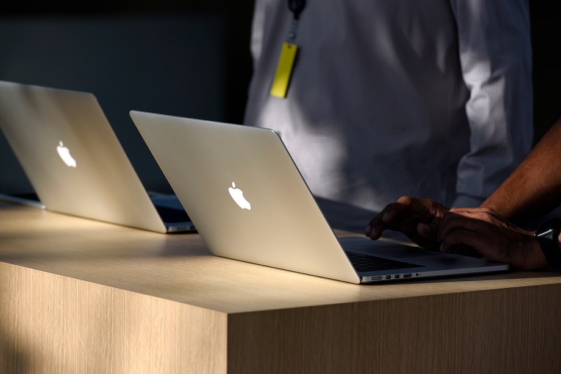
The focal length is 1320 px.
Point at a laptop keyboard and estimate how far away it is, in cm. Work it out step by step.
Pixel: (377, 263)
Endpoints: (349, 258), (424, 266)
Apparent span = √((424 - 349)² + (266 - 258)²) = 75 px
Physical span ≈ 10.5 cm
Distance from the camera = focal length × physical span / apparent span = 1320 × 10.5 / 75 = 184.8 cm
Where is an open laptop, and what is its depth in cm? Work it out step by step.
Pixel: (274, 205)
Endpoints: (130, 114), (502, 269)
Apparent span = √((502 - 130)² + (269 - 114)²) = 403 px
Physical span ≈ 54.6 cm
Distance from the camera = focal length × physical span / apparent span = 1320 × 54.6 / 403 = 178.8 cm
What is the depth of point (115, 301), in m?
1.688
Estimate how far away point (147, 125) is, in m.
1.862
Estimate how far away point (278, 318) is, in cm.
158.4
